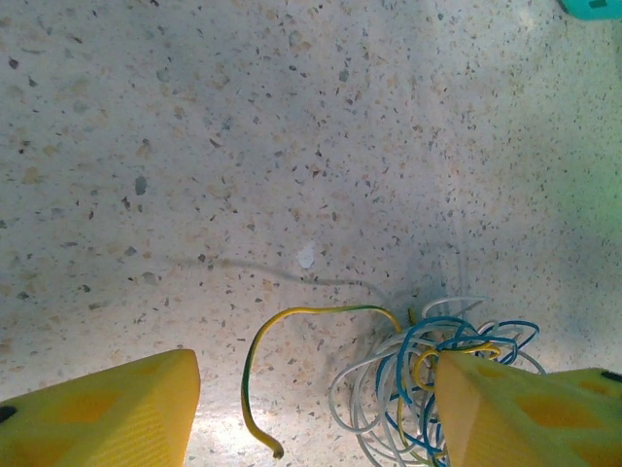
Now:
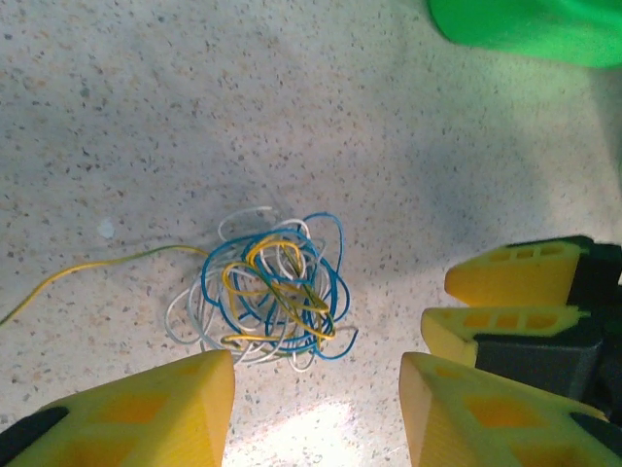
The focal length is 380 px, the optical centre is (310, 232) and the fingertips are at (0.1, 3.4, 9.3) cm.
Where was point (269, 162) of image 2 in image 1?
[470, 228]
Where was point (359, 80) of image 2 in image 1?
[565, 162]
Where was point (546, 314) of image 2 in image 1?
out of view
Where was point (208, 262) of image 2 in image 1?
[406, 339]
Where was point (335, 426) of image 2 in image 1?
out of view
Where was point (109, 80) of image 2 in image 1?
[370, 70]
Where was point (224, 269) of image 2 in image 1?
[419, 355]
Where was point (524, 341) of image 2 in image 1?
out of view
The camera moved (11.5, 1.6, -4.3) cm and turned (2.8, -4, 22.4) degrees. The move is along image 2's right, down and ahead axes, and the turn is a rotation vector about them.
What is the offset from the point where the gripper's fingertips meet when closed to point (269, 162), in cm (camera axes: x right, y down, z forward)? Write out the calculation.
Same point in image 1: (470, 228)
Lens distortion: small
Corrected for the turn = (470, 228) rotated by (-2.8, 4, -22.4) degrees = (490, 179)
Shift in x = 490 - 269 = 221 px
Pixels from centre = 490 - 310 = 180 px
Depth = (focal length × move right - pixels from centre × move ahead) / shift = (380 × 11.5 - 180 × (-4.3)) / 221 = (4370 - (-774)) / 221 = 5144 / 221 = 23.3 cm
Right of the camera = (x - centre x) × depth / focal length = (269 - 310) × 23.3 / 380 = -2.5 cm
Down from the camera = (y - centre y) × depth / focal length = (162 - 232) × 23.3 / 380 = -4.3 cm
Offset = (right, down, depth) - fingertips = (-2.5, -4.3, 23.3) - (0.1, 3.4, 9.3) = (-2.6, -7.7, 14.0) cm
Between the fingers? no
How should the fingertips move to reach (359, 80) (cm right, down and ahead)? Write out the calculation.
Same point in image 1: (565, 162)
Lens distortion: small
Corrected for the turn = (565, 162) rotated by (-2.8, 4, -22.4) degrees = (556, 78)
Shift in x = 556 - 359 = 197 px
Pixels from centre = 556 - 310 = 246 px
Depth = (focal length × move right - pixels from centre × move ahead) / shift = (380 × 11.5 - 246 × (-4.3)) / 197 = (4370 - (-1057.8)) / 197 = 5427.8 / 197 = 27.6 cm
Right of the camera ≈ 3.5 cm
Down from the camera ≈ -11.2 cm
Offset = (right, down, depth) - fingertips = (3.5, -11.2, 27.6) - (0.1, 3.4, 9.3) = (3.4, -14.6, 18.3) cm
Between the fingers? no
